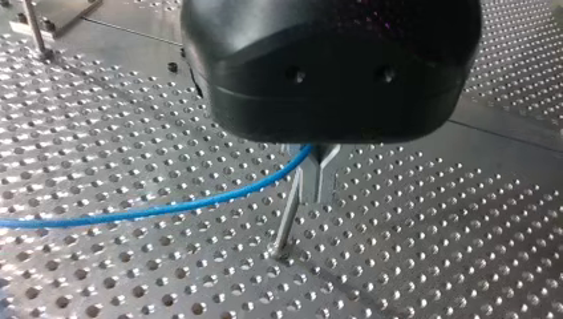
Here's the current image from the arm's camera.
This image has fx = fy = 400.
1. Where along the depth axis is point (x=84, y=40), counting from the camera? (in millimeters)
The camera is 435 mm from point (x=84, y=40).
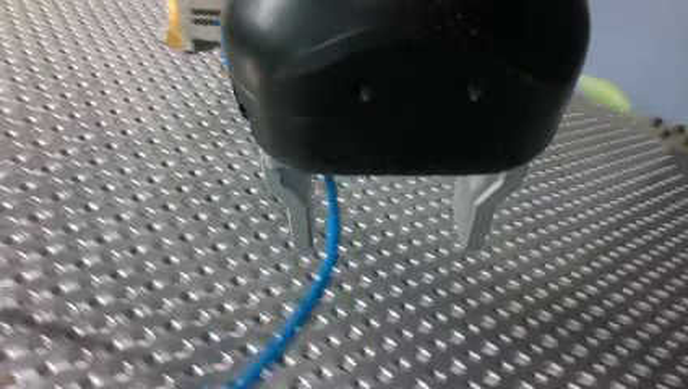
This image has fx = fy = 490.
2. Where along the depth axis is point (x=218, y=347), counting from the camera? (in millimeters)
The camera is 252 mm from point (x=218, y=347).
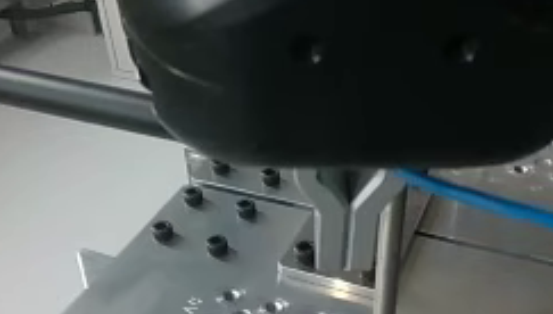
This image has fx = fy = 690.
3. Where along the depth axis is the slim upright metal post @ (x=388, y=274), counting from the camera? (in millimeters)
The camera is 234 mm from the slim upright metal post @ (x=388, y=274).
